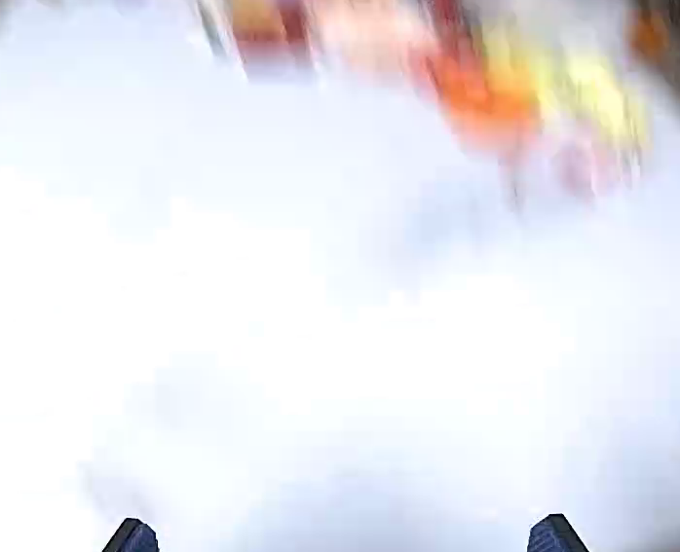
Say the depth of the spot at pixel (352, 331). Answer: 34.5 cm.
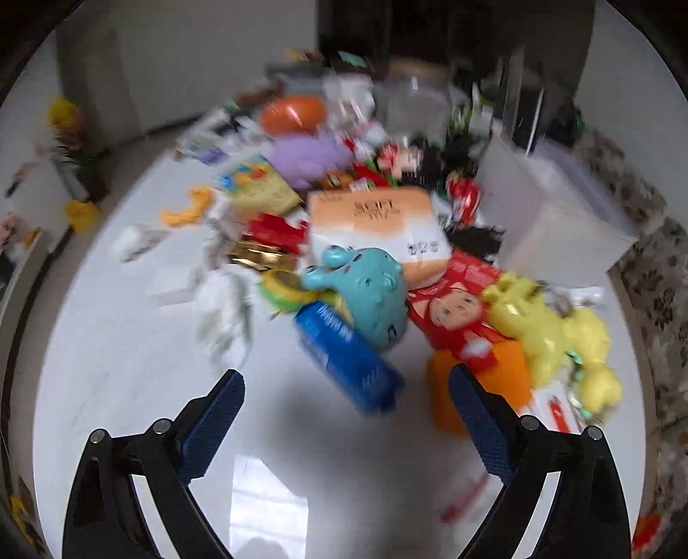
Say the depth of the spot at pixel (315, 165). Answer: 25.3 cm.
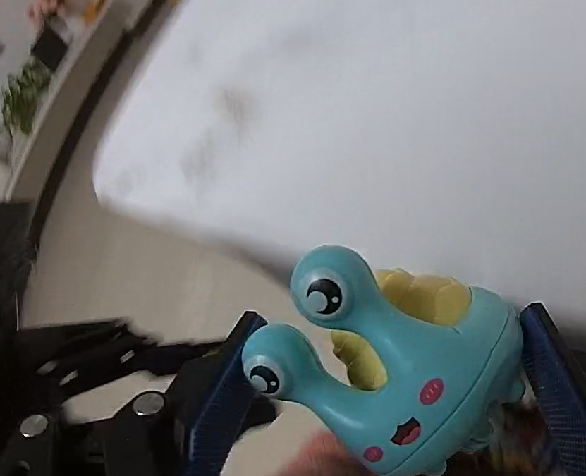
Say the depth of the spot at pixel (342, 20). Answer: 25.9 cm.
